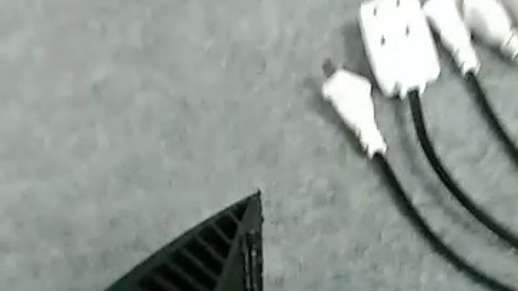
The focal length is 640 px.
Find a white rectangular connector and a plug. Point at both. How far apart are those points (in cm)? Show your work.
White rectangular connector: at (398, 43), depth ≈ 29.3 cm
Plug: at (487, 19), depth ≈ 29.3 cm
Gap across the image ≈ 4.1 cm
Depth gap = 29.3 - 29.3 = 0.0 cm
Straight-line distance = √(gap across the image² + depth gap²) = √(4.1² + 0.0²) = 4.1 cm
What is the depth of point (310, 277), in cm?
25.6
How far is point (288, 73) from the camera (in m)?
0.33
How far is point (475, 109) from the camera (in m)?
0.28
